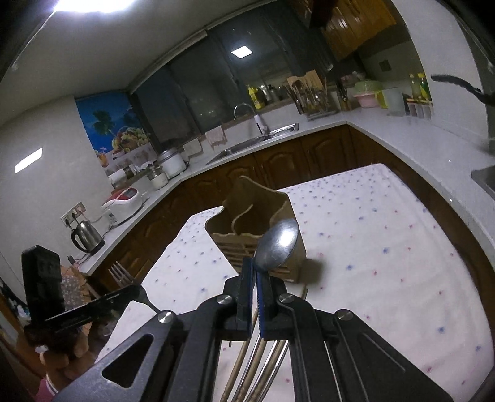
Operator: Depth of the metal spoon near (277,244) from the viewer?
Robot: Approx. 0.106 m
